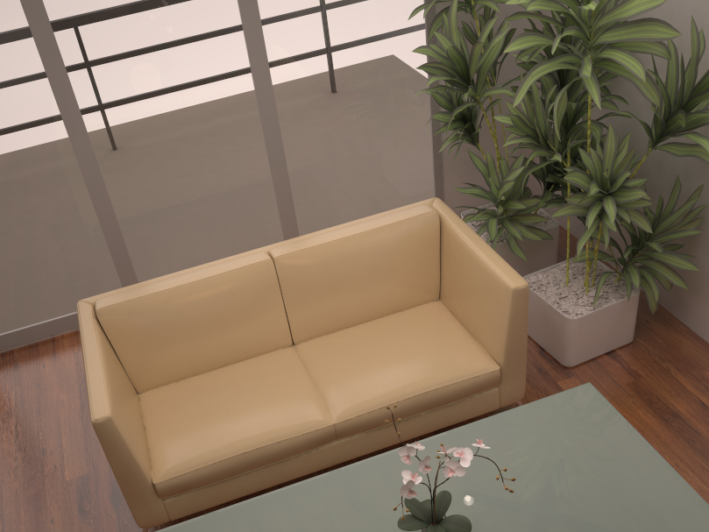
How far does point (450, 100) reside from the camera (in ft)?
13.5

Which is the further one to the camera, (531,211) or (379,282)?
(531,211)

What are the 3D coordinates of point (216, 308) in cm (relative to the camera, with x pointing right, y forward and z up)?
(-61, 339, -18)

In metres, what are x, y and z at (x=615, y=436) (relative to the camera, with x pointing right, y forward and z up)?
(0.91, 2.71, -0.60)

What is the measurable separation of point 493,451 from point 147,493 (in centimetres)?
136

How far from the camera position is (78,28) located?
12.6 ft

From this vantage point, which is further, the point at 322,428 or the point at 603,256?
the point at 603,256

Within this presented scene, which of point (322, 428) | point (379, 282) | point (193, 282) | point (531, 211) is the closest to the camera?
point (322, 428)

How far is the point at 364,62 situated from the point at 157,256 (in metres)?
1.63

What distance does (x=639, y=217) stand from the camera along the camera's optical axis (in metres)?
3.39

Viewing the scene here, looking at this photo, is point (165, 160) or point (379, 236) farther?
point (165, 160)

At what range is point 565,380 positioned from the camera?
12.4 ft

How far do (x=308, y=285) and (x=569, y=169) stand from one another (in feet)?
4.01

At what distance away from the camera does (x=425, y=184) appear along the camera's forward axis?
4977 millimetres

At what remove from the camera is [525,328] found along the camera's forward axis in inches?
128

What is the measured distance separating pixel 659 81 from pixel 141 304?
7.39 feet

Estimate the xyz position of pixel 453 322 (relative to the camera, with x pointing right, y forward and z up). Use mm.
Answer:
(458, 3606, -266)

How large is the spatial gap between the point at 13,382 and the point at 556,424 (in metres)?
3.03

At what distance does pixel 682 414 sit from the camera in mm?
3513

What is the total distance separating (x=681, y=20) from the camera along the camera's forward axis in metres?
3.54

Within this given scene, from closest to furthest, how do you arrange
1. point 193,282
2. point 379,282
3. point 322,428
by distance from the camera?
point 322,428
point 193,282
point 379,282

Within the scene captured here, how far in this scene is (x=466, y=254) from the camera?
3.45 m

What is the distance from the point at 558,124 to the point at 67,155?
2484 mm
